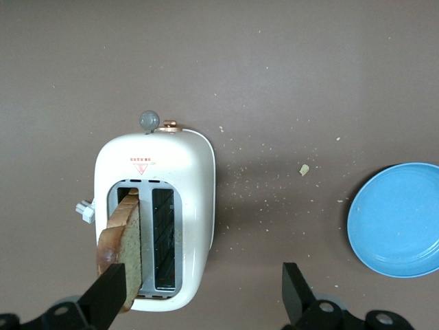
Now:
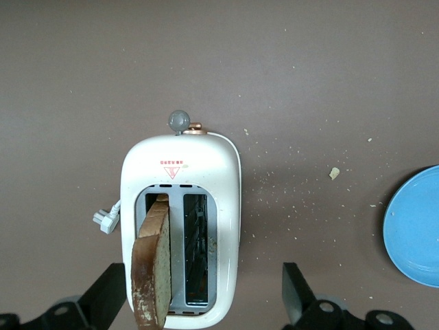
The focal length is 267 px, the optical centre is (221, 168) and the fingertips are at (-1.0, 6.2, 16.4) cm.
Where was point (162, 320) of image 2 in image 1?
[129, 302]
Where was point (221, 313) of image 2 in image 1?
[187, 297]
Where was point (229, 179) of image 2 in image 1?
[194, 176]
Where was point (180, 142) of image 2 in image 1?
[149, 140]
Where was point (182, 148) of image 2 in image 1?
[150, 146]
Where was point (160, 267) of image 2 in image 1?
[126, 255]
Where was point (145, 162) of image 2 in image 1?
[115, 159]
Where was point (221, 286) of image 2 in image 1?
[186, 273]
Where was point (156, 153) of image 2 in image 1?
[126, 151]
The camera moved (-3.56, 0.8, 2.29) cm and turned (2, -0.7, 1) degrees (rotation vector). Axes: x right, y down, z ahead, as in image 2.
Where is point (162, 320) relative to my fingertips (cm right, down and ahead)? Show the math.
Same point in image 1: (129, 302)
Lens distortion: small
Corrected for the turn = (129, 302) rotated by (-2, 0.7, -1) degrees = (133, 315)
Shift in x = 133 - 162 = -29 px
Pixels from centre = 133 - 221 = -88 px
Depth = (focal length · move right - pixels from centre · move ahead) / shift = (267 · (-3.56) - (-88) · 2.29) / (-29) = (-950.52 - (-201.52)) / (-29) = -749 / (-29) = 25.8 cm
Right of the camera ≈ -5.8 cm
Down from the camera ≈ 14.9 cm
From the fingertips = (right, down, depth) - fingertips = (-5.8, 14.9, 25.8) - (-1.0, 6.2, 16.4) = (-4.8, 8.7, 9.4) cm
Would the fingertips close on that exact spot? no
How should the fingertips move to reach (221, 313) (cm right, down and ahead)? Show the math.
Same point in image 1: (187, 297)
Lens distortion: small
Corrected for the turn = (187, 297) rotated by (-2, 0.7, -1) degrees = (192, 309)
Shift in x = 192 - 221 = -29 px
Pixels from centre = 192 - 221 = -29 px
Depth = (focal length · move right - pixels from centre · move ahead) / shift = (267 · (-3.56) - (-29) · 2.29) / (-29) = (-950.52 - (-66.41)) / (-29) = -884.11 / (-29) = 30.5 cm
Right of the camera ≈ -0.1 cm
Down from the camera ≈ 16.7 cm
From the fingertips = (right, down, depth) - fingertips = (-0.1, 16.7, 30.5) - (-1.0, 6.2, 16.4) = (0.9, 10.5, 14.1) cm
Would the fingertips close on that exact spot? no
